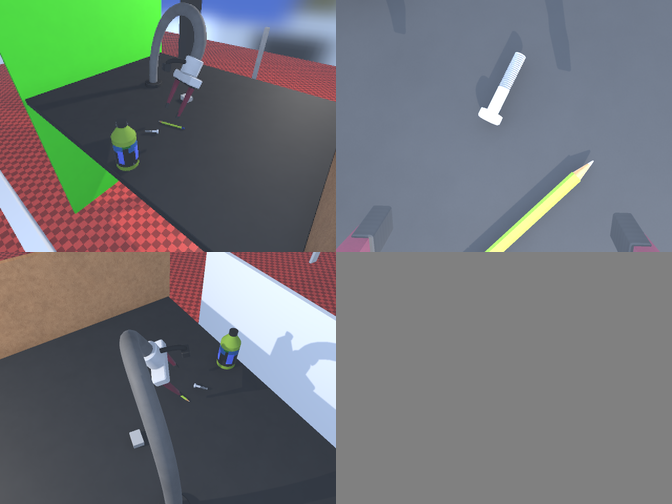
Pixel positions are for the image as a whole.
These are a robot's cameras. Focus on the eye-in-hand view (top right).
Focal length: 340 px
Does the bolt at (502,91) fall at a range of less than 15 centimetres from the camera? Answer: No
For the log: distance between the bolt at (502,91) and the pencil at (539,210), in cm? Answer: They're about 7.7 centimetres apart.
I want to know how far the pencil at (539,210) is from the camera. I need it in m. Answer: 0.200 metres or so.
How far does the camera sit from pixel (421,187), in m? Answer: Depth: 0.220 metres.
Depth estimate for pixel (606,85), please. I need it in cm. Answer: Maybe 21.5 centimetres.
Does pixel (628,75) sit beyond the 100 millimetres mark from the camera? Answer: Yes
